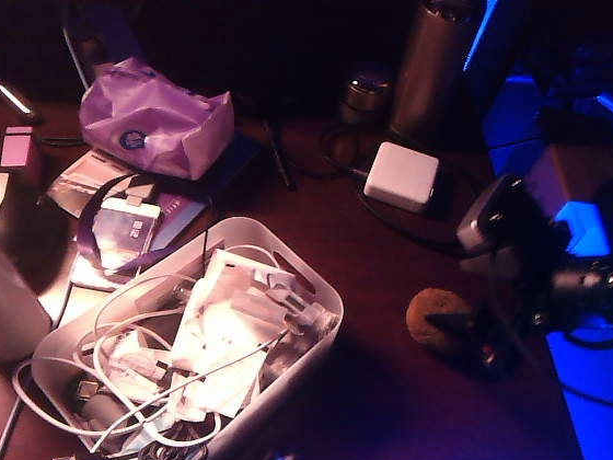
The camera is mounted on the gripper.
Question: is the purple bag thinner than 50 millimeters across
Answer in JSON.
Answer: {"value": false}

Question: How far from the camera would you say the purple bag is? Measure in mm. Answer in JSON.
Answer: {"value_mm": 524}

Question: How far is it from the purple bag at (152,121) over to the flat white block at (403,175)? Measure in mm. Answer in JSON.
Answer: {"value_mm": 291}

